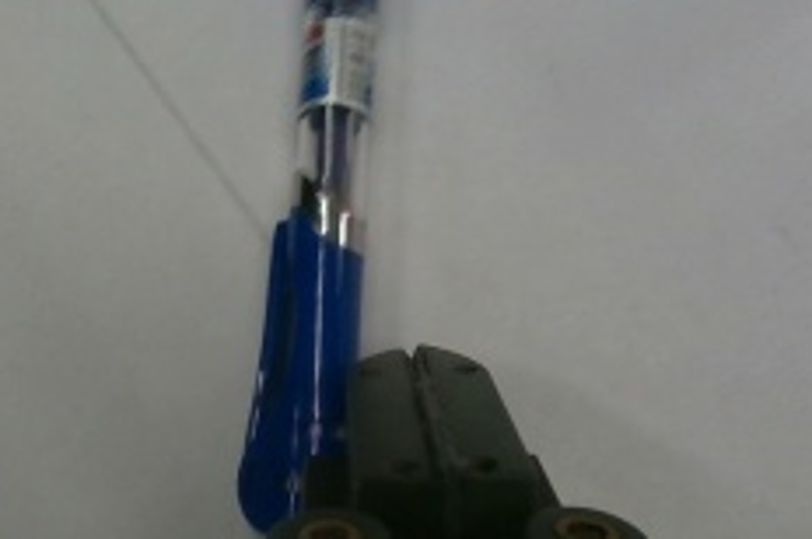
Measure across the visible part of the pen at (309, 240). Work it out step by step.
Real size ≈ 1.4 cm
Opposite edges: (274, 235), (357, 247)
Size in pixels = √((357 − 274)² + (247 − 235)²) = 84 px
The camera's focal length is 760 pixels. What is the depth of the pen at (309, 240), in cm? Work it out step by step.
Distance from the camera = focal length × real size / size in pixels = 760 × 1.4 / 84 = 12.7 cm
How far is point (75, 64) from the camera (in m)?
0.136
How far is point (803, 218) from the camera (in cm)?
11.2
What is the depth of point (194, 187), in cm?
12.7
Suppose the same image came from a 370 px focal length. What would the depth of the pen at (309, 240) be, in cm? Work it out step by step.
Distance from the camera = focal length × real size / size in pixels = 370 × 1.4 / 84 = 6.2 cm
